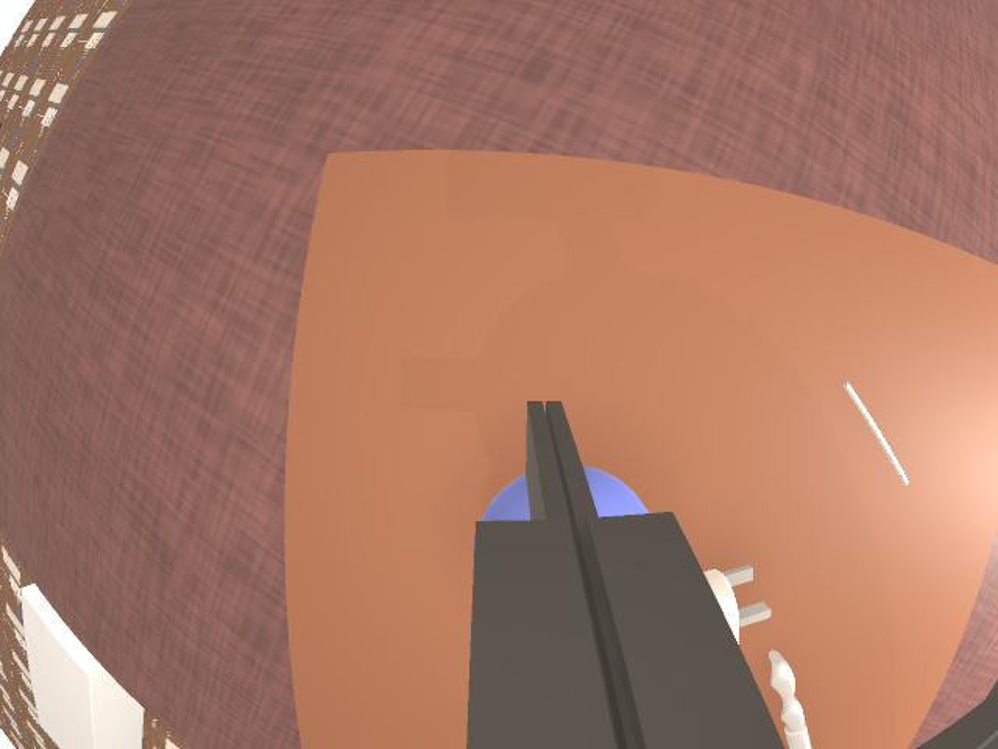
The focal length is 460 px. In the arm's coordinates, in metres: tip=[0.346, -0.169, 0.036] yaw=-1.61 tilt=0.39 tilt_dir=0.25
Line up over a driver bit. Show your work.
Driver bit: at (875, 431)
Where the gripper would land: (544, 416)
Offset right in the image ≈ 0.164 m
Offset up in the image ≈ -0.012 m
Image right, in the arm's axes = (cos(yaw), sin(yaw)) = (cos(-1.61), sin(-1.61)) = (-0.039, -0.999)
Image up, in the arm's axes = (-sin(yaw), cos(yaw)) = (0.999, -0.039)
Move = offset right × image right + offset up × image up = 0.164 × (-0.039, -0.999) + (-0.012) × (0.999, -0.039) = (-0.018, -0.163) m
Goal = tip + move = (0.346, -0.169) + (-0.018, -0.163) = (0.328, -0.332) m
Length of the move = √((-0.018)² + (-0.163)²) = 0.164 m
Lined up before the move (within 0.02 m)? 0.164 ≥ 0.02, so no
